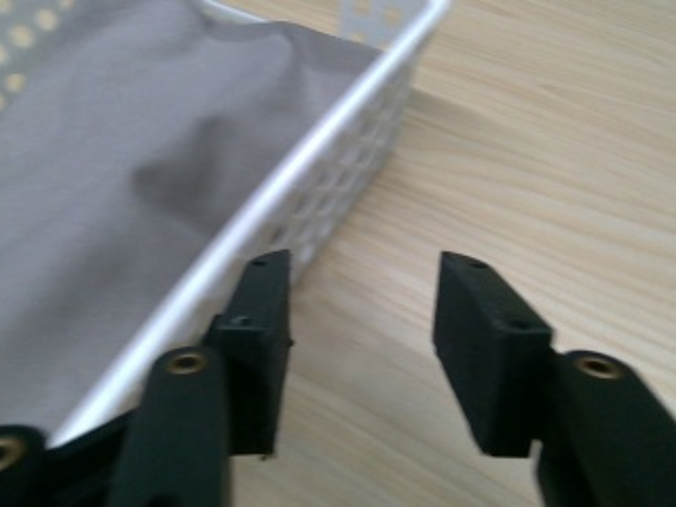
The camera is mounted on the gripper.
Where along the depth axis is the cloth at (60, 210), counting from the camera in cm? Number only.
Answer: 19.5
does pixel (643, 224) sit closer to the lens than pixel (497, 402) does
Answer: No
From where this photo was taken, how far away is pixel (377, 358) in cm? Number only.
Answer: 18.0
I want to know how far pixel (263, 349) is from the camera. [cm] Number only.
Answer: 7.1
